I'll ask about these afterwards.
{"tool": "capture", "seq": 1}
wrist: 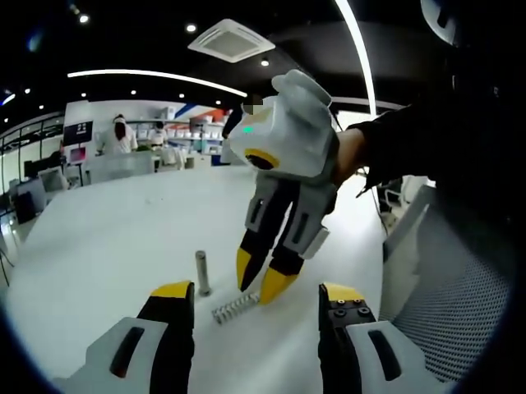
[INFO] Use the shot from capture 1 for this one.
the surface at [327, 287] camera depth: 9.7 centimetres
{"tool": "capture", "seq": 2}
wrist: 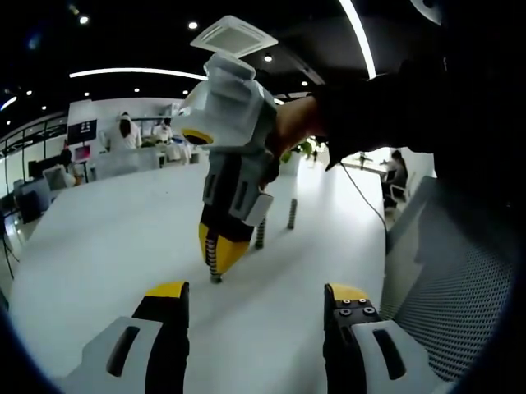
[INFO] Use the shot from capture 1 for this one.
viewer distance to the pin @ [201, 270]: 16.4 centimetres
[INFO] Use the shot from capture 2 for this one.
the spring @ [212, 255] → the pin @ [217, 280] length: 3.6 centimetres
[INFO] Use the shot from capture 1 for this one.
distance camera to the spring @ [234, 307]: 16.4 centimetres
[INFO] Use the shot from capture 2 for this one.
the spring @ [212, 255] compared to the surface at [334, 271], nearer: the spring @ [212, 255]
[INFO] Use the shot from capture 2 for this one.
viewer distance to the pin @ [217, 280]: 18.7 centimetres
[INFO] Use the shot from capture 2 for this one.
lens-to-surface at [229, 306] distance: 15.3 centimetres
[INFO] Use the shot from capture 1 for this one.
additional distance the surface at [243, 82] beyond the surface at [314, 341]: 358.6 centimetres
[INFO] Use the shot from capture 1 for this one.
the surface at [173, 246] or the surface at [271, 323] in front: the surface at [271, 323]
